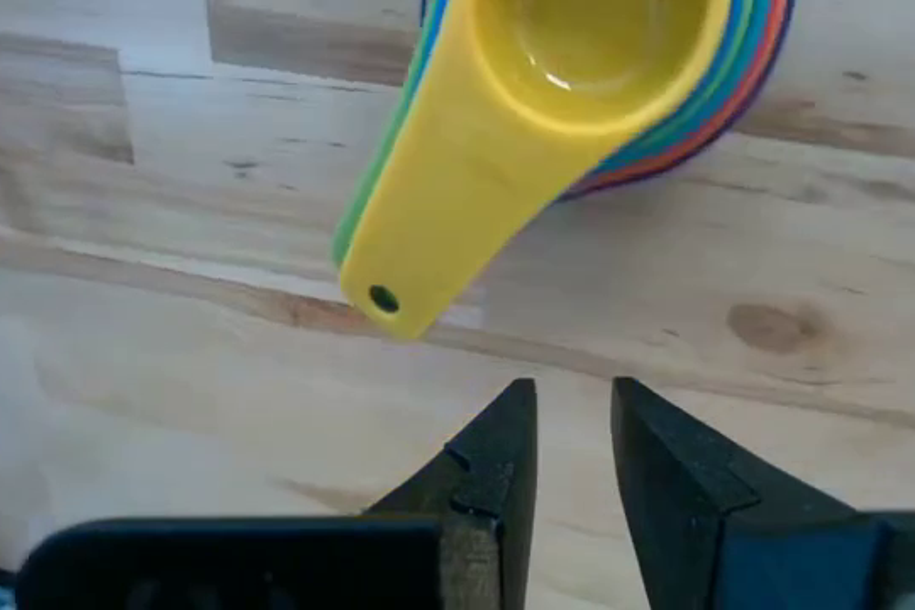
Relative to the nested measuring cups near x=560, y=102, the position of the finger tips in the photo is lower.
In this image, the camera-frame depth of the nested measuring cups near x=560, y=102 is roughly 122 millimeters.
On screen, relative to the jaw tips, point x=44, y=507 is lower.
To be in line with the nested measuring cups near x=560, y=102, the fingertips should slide 3 millimeters to the left.
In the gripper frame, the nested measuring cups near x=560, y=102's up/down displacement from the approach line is 55 millimeters up.
